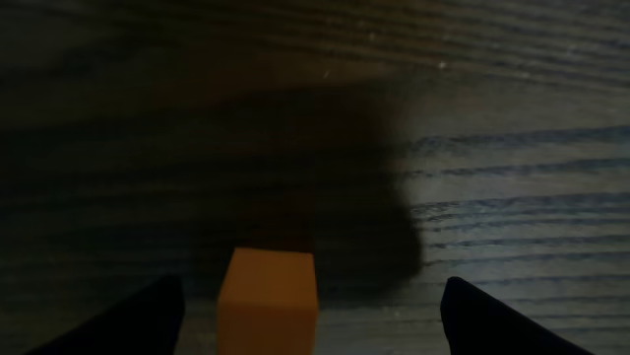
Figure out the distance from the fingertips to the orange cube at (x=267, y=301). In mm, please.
About 23 mm straight-line.
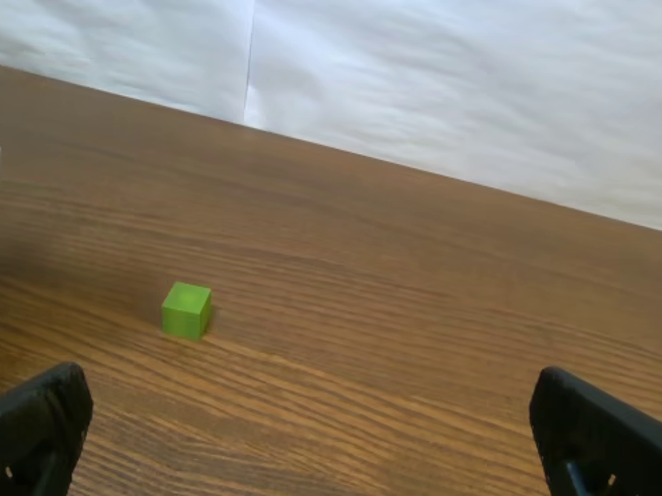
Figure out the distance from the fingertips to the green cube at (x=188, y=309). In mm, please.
About 222 mm straight-line.
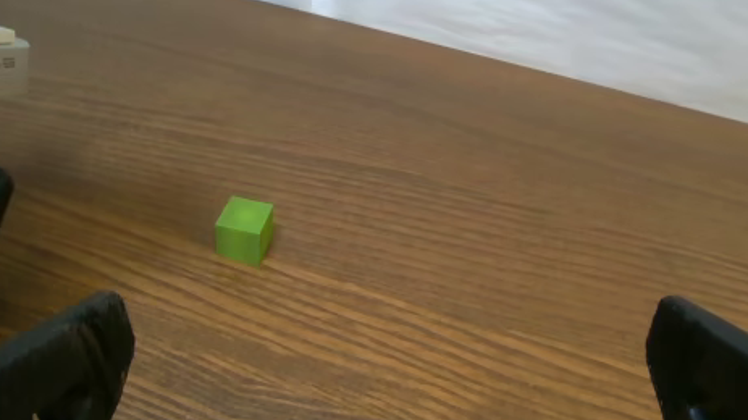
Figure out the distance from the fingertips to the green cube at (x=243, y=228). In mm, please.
About 222 mm straight-line.
